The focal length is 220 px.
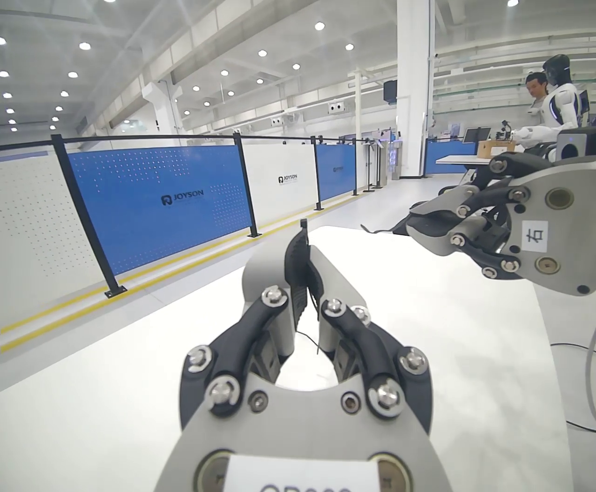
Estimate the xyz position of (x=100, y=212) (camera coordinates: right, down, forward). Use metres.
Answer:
(-1.409, -0.238, 1.469)

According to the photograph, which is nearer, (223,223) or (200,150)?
(200,150)

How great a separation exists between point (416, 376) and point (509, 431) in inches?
9.84

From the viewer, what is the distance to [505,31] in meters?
3.861

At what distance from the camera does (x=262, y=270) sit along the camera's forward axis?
106 millimetres

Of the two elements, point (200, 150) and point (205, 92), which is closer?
point (200, 150)

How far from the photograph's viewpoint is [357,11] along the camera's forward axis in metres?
4.915

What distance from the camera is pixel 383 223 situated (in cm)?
259.1

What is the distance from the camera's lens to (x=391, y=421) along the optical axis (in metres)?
0.060

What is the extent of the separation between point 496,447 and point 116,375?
1.530ft

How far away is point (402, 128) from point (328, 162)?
103.30 inches

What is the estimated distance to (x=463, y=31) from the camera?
172.71 inches

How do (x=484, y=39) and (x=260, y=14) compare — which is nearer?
(x=484, y=39)

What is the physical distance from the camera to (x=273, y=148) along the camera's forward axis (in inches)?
104.25

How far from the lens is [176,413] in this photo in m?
0.247

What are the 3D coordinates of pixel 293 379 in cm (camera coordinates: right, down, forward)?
(-1.3, 16.7, 27.5)

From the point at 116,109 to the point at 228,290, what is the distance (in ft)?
27.839

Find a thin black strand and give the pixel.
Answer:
(307, 336)
